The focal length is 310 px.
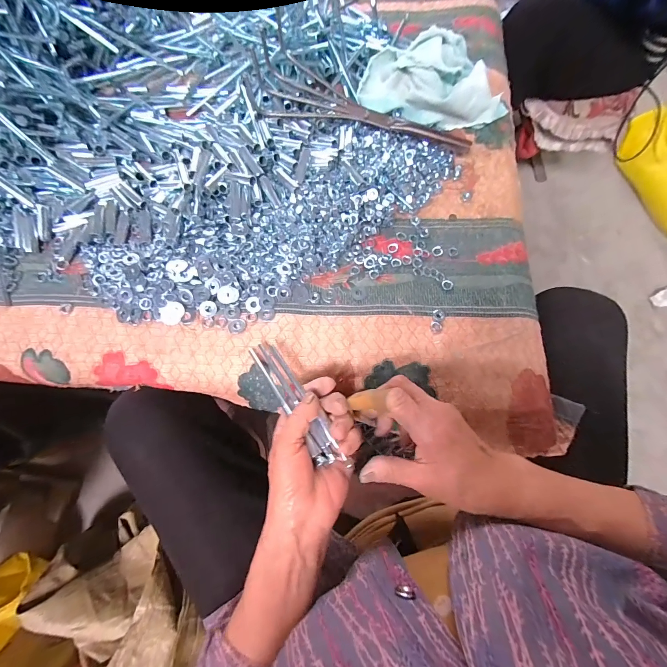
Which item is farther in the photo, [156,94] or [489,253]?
[156,94]

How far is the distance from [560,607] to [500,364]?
22.2 centimetres

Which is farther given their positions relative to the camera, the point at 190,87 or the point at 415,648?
the point at 190,87

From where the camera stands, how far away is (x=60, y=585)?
548mm

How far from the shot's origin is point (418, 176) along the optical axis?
0.425 metres

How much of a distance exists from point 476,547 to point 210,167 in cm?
47.5

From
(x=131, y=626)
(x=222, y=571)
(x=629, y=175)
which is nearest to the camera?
(x=222, y=571)

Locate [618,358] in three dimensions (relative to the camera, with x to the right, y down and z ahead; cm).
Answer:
(36.3, 3.2, 40.1)

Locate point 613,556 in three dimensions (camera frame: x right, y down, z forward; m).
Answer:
(0.196, 0.156, 0.220)

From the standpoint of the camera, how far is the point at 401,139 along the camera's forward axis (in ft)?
1.406

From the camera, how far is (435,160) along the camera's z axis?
0.434 m

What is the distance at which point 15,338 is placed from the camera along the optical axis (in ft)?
1.169

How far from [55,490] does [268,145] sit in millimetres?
902

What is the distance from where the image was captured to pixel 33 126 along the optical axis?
0.412 m

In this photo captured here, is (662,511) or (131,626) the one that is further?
(131,626)

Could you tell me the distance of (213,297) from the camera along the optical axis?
0.370 m

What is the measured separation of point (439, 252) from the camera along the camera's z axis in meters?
0.402

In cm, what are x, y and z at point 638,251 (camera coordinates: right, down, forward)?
(95.6, -25.7, 98.4)

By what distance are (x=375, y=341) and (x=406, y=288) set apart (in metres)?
0.079

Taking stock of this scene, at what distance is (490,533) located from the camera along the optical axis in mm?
238

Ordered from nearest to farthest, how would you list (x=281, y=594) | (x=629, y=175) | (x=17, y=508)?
(x=281, y=594)
(x=17, y=508)
(x=629, y=175)

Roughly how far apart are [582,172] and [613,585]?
1243mm

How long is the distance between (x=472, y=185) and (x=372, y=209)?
0.149m
